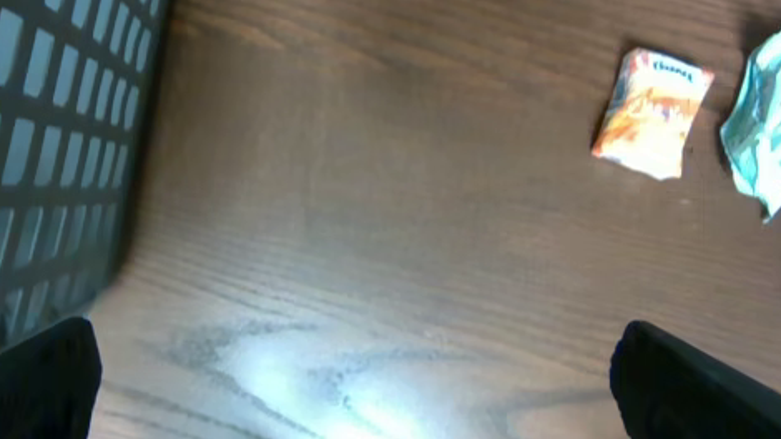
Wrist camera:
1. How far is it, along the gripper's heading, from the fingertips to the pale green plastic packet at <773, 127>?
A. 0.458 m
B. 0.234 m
B.
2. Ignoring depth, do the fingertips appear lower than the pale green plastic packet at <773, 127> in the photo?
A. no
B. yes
B.
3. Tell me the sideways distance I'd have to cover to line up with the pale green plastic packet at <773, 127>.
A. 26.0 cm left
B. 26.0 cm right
B.
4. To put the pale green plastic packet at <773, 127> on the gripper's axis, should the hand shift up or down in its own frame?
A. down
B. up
A.
